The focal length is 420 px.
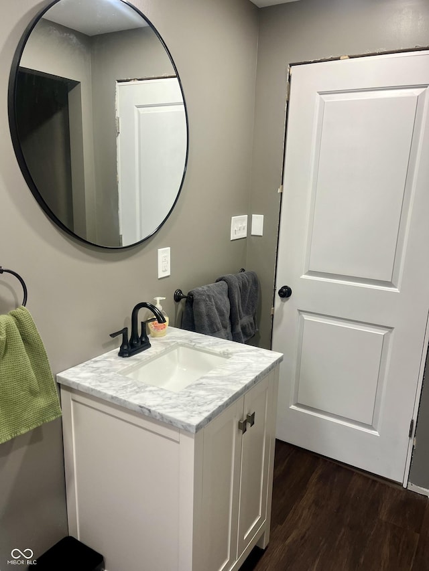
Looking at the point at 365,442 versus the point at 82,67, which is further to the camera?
the point at 365,442

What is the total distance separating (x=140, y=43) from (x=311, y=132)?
0.97 metres

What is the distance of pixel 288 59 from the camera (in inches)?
84.0

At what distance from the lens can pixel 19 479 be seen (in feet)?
4.44

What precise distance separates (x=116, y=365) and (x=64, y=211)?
0.56m

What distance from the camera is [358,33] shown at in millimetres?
1943

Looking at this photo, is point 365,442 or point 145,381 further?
point 365,442

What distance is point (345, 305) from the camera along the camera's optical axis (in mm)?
2197

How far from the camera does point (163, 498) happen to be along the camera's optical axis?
1.29 metres

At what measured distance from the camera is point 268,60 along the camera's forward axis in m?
2.20

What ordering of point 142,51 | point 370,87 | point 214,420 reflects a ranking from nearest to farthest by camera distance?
point 214,420 < point 142,51 < point 370,87

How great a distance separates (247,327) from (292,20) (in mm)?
1561

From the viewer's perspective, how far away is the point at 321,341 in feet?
7.55

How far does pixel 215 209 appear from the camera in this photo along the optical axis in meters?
2.12

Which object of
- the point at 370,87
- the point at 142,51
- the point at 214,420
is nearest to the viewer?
the point at 214,420

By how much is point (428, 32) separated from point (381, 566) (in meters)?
2.25

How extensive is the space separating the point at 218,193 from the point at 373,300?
0.95 meters

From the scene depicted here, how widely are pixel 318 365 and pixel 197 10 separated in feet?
5.97

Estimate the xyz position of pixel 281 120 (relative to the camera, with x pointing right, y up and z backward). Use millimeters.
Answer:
(352, 863, -2211)

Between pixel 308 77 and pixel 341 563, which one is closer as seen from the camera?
pixel 341 563

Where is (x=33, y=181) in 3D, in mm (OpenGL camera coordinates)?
(-534, 309, -1249)

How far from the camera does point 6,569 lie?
52.8 inches

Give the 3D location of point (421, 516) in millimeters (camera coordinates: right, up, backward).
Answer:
(977, -1092, -1996)
